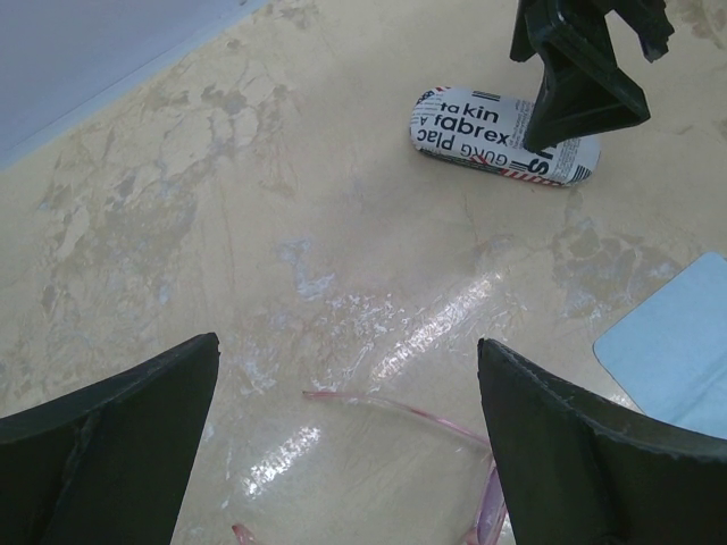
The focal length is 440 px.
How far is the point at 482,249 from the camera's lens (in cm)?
36.9

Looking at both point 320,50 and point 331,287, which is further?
point 320,50

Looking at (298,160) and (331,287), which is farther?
(298,160)

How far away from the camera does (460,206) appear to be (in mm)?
382

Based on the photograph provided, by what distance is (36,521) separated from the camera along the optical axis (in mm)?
67

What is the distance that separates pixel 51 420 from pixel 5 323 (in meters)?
0.375

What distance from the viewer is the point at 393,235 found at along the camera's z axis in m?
0.375

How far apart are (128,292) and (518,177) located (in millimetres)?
344

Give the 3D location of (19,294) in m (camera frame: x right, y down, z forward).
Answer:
(-0.296, 0.016, 0.369)

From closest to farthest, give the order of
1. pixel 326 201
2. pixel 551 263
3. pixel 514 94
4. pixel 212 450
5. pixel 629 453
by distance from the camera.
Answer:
pixel 629 453, pixel 212 450, pixel 551 263, pixel 326 201, pixel 514 94

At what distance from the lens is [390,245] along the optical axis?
1.221ft

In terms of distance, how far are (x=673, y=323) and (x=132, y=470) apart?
381 mm

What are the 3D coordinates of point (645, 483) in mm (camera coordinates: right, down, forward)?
(38, 28, 60)

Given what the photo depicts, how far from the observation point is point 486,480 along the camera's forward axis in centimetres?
31.2

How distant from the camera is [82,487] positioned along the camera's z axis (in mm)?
77

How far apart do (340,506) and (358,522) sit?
1.6cm

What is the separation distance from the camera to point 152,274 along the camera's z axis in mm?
371
